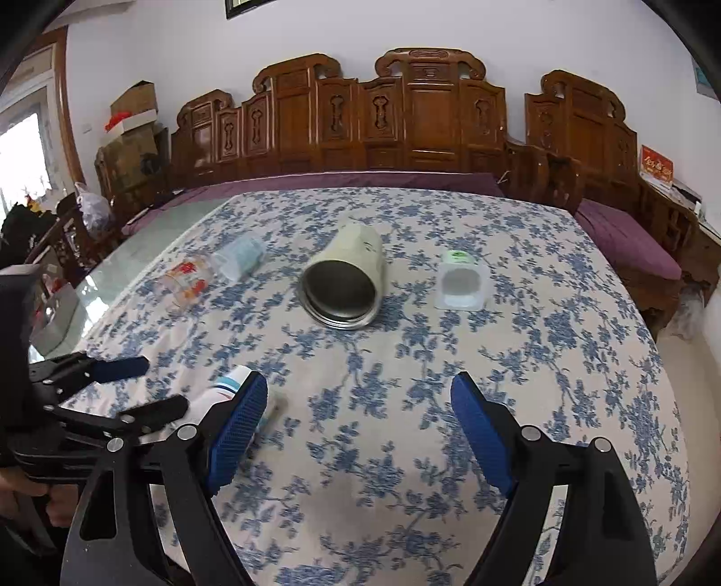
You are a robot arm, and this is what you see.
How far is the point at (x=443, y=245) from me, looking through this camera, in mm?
445 mm
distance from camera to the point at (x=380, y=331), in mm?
315 mm
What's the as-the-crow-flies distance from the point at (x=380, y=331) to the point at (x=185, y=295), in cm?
29.2 cm
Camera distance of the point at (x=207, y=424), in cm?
7.8 cm
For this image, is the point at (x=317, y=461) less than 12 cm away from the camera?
no
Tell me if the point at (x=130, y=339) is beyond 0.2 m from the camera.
yes
